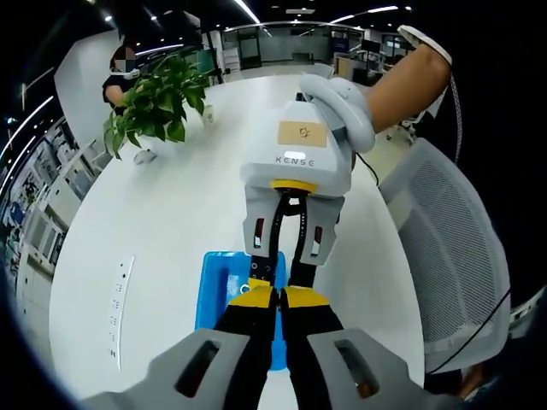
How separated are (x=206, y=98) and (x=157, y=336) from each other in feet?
4.264

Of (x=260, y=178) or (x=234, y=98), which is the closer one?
(x=260, y=178)

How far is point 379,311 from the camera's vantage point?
21.7 cm

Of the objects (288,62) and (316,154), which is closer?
(316,154)

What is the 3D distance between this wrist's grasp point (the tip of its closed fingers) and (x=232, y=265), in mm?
182

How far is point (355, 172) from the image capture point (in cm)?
41.7

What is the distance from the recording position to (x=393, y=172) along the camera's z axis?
0.341 m

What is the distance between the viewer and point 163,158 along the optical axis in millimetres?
550

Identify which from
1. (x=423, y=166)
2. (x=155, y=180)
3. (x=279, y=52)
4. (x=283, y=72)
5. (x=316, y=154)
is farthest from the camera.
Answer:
(x=279, y=52)

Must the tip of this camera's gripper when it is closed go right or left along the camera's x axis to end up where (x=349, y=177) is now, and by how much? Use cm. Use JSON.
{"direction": "right", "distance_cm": 3.9}

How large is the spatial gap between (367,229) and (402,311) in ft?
0.568

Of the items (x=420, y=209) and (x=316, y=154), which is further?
(x=420, y=209)

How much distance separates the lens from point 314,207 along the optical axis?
14.7cm

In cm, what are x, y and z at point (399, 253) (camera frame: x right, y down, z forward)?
(23.0, 8.9, 27.5)

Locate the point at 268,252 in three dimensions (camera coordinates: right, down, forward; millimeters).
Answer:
(-7, 41, 154)

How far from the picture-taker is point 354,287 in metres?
0.251

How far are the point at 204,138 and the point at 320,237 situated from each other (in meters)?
0.603

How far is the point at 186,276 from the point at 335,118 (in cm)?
32.9

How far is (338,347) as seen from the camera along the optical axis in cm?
5.1

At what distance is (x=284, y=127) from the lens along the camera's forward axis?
0.088m

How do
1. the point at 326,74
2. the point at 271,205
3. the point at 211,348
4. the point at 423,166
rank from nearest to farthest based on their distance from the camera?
the point at 211,348 < the point at 271,205 < the point at 423,166 < the point at 326,74

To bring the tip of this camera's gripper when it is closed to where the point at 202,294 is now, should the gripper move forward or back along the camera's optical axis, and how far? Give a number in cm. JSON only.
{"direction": "forward", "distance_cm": 9.8}

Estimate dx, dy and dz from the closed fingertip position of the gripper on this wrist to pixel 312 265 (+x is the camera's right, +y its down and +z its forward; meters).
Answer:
(0.027, -0.007, 0.034)

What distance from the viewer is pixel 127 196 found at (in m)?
0.442

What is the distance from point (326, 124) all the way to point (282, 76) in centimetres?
160.0

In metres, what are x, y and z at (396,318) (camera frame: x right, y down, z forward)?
(0.193, 0.182, 0.203)

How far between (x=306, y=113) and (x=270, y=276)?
132 millimetres
